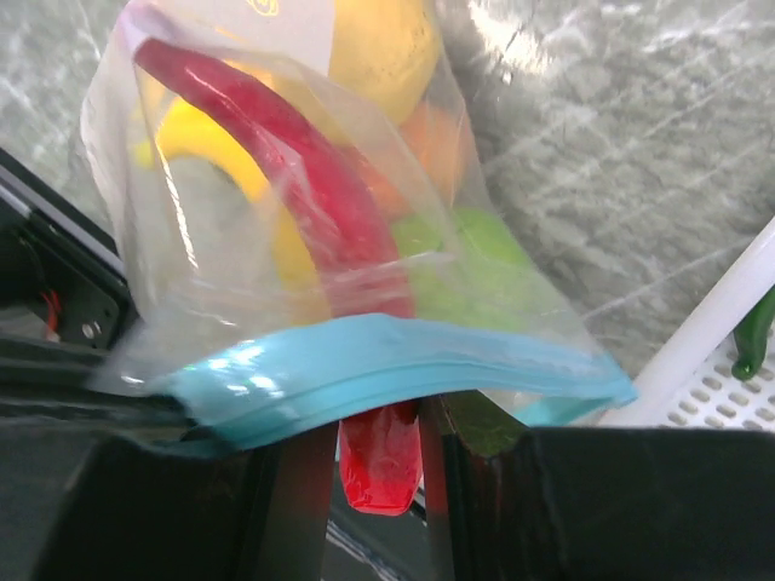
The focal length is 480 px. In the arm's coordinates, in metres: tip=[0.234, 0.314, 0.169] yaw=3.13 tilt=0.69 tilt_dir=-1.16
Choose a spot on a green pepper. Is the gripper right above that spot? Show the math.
Green pepper: at (753, 333)
Going straight down, the gripper lands at: (472, 257)
Gap right in the image: about 0.145 m
Gap up in the image: about -0.025 m
Image right, in the arm's axes = (cos(yaw), sin(yaw)) = (cos(3.13), sin(3.13)) = (-1.000, 0.012)
Image up, in the arm's axes = (-sin(yaw), cos(yaw)) = (-0.012, -1.000)
Move = gap right * image right + gap up * image up = 0.145 * (-1.000, 0.012) + (-0.025) * (-0.012, -1.000) = (-0.145, 0.027) m
New position = tip + move = (0.234, 0.314) + (-0.145, 0.027) = (0.089, 0.341) m
Length of the move = sqrt((-0.145)^2 + 0.027^2) = 0.147 m
Lined up (within 0.02 m)? 0.147 >= 0.02, so no
